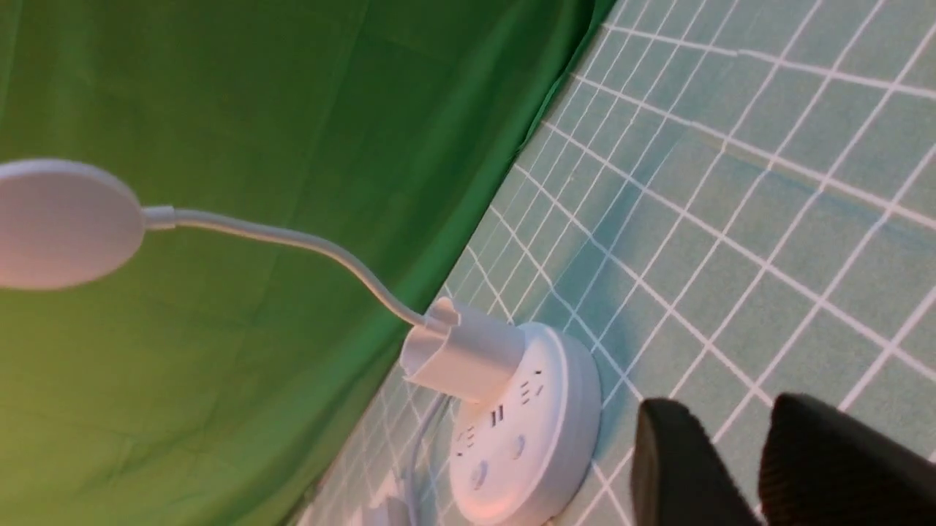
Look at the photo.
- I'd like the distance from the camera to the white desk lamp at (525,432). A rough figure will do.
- 39 centimetres
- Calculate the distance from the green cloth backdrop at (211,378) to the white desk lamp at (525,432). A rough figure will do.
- 44 centimetres
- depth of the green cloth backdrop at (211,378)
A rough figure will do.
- 70 centimetres
